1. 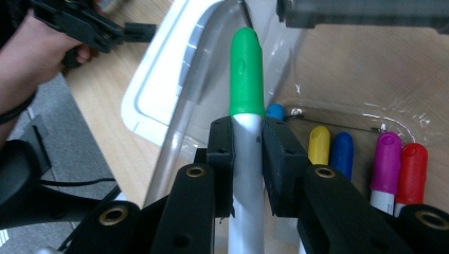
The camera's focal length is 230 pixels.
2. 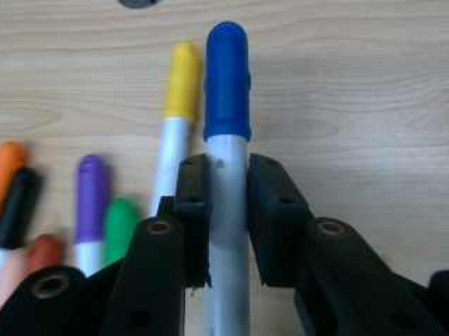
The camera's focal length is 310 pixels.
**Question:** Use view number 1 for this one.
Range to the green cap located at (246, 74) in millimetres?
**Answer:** The green cap located at (246, 74) sits 112 millimetres from the camera.

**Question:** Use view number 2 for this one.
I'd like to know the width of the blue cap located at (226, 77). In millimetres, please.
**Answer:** The blue cap located at (226, 77) measures 17 millimetres across.

